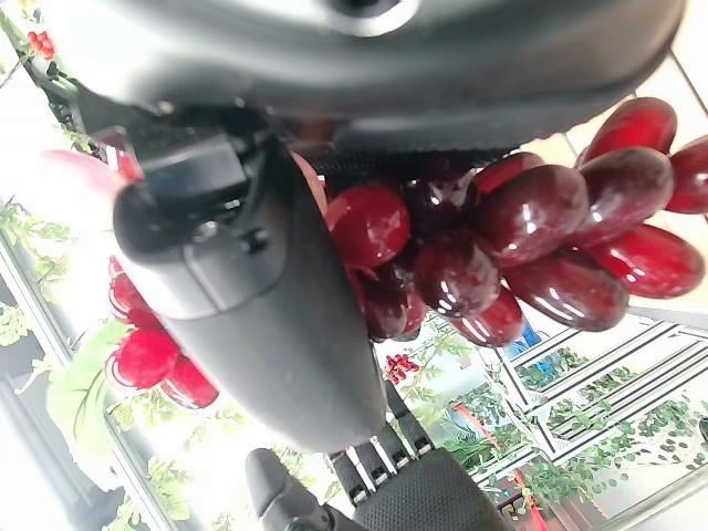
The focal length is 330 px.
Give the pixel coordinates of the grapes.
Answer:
[499, 243]

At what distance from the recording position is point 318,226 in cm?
6.7

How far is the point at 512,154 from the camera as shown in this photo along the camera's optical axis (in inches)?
3.82

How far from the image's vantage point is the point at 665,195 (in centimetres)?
9.0

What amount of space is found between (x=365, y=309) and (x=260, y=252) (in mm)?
55

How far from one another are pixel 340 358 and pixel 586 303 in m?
0.075

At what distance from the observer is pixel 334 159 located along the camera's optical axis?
0.077 metres

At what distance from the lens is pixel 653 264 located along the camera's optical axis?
3.77 inches

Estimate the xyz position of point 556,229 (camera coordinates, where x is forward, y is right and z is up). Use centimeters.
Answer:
(8.4, 5.3, 1.2)

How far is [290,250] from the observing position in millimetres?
60

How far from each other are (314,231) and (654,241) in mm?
102

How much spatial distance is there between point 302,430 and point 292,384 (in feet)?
0.058

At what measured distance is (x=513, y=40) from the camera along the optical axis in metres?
0.042

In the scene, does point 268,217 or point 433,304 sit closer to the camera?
point 268,217

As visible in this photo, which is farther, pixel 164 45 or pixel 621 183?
pixel 621 183

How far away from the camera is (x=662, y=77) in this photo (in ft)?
1.251

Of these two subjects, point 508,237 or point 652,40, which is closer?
point 652,40

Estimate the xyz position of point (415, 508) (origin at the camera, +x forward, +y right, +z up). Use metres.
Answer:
(0.232, 0.046, -0.161)
